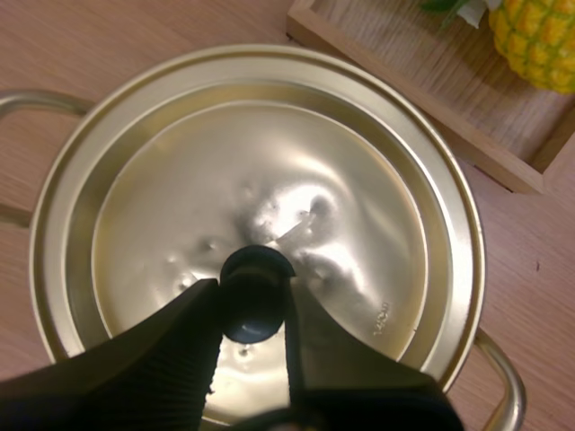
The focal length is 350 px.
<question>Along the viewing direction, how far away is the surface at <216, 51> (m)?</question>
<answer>0.122m.</answer>
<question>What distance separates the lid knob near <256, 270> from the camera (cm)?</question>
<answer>12.4cm.</answer>
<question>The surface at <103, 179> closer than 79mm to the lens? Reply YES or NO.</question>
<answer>NO.</answer>
